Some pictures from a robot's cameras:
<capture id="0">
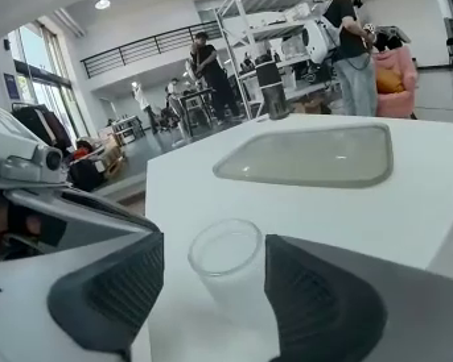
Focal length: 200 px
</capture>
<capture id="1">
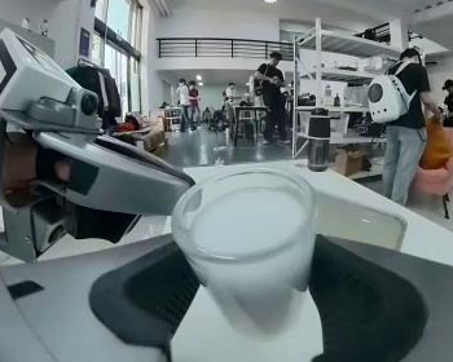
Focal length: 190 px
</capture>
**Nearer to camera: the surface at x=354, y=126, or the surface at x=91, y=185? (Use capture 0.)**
The surface at x=354, y=126

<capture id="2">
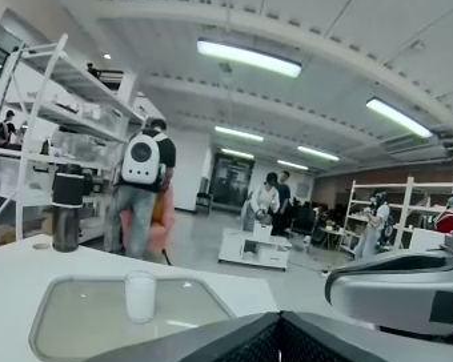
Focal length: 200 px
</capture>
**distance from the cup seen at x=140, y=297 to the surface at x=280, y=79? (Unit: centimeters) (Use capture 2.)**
347.1 cm

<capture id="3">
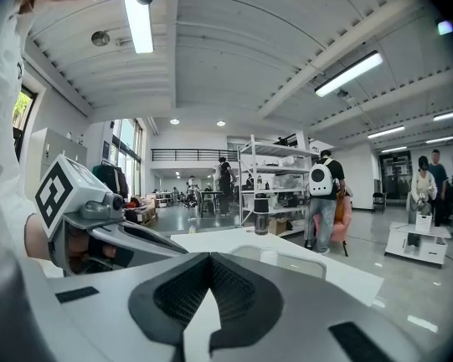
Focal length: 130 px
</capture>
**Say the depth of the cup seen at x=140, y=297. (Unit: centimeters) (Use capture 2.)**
32.9 cm

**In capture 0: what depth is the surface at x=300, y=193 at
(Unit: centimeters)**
30.9 cm

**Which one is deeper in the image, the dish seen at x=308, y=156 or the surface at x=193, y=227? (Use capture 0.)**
The dish seen at x=308, y=156

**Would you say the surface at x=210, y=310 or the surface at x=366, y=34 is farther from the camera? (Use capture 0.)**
The surface at x=366, y=34

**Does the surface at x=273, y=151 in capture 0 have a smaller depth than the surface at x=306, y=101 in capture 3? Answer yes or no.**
Yes

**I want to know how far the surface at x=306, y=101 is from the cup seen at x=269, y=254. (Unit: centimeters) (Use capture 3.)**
337.3 cm

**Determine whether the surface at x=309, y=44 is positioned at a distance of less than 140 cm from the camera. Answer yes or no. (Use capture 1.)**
No

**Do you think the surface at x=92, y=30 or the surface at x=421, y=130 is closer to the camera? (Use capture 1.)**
The surface at x=421, y=130

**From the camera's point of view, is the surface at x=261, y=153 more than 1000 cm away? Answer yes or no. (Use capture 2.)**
No

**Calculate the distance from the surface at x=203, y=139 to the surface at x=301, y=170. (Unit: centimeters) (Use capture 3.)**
478.1 cm

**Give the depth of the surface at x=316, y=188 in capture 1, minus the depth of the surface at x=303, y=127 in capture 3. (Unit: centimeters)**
-288.3 cm

